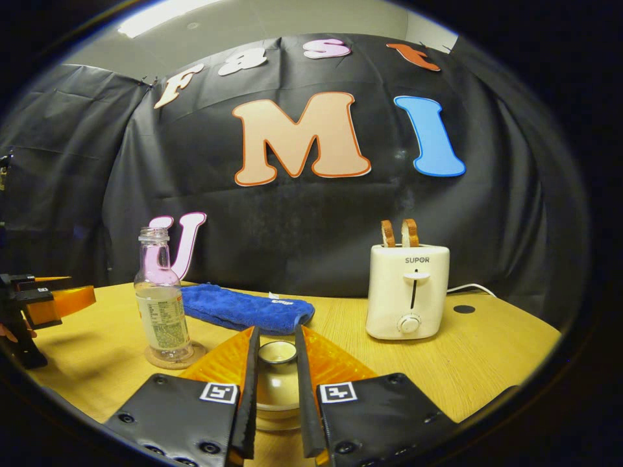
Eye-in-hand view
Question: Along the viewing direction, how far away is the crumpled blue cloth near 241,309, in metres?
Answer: ~0.366 m.

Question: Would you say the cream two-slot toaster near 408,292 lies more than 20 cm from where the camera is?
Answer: Yes.

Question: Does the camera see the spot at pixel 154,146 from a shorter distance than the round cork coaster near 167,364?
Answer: No.

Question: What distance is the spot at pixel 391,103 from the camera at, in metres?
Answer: ~0.517 m.

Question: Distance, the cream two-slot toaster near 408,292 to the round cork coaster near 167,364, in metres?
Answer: ~0.367 m.

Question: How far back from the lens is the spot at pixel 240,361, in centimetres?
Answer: ~8.6 cm.

